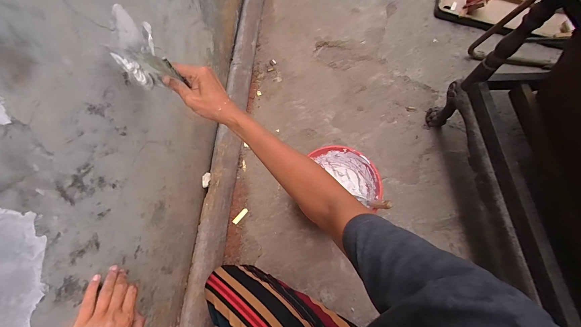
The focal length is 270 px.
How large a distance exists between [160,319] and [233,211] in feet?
1.099

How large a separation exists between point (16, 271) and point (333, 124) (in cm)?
88.9

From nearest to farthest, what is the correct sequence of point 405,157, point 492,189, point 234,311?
point 234,311
point 492,189
point 405,157

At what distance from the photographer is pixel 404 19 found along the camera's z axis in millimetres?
1145

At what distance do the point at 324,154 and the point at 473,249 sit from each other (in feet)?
1.762

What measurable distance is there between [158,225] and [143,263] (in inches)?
3.04

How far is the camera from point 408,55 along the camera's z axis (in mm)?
1106

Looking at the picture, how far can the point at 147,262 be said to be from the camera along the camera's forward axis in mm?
520

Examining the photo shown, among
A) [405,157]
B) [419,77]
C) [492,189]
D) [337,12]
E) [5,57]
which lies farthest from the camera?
[337,12]

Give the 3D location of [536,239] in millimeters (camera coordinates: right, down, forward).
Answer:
(548, 170, 590)

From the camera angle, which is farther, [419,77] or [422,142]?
[419,77]

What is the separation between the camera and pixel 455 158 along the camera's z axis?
36.02 inches

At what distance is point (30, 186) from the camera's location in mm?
280

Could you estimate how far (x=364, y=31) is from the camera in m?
1.162

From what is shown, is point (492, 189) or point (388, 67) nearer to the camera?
point (492, 189)

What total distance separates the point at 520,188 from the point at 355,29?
876 millimetres

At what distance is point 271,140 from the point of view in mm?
412

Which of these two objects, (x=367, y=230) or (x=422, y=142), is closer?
(x=367, y=230)

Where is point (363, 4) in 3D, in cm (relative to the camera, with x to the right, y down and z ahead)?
(32.8, -71.7, 119.6)

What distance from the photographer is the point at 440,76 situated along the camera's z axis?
3.536 ft

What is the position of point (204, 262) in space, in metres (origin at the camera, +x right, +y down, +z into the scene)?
(-0.233, 0.269, 0.721)

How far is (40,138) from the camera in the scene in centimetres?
28.9

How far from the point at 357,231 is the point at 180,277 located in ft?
1.804
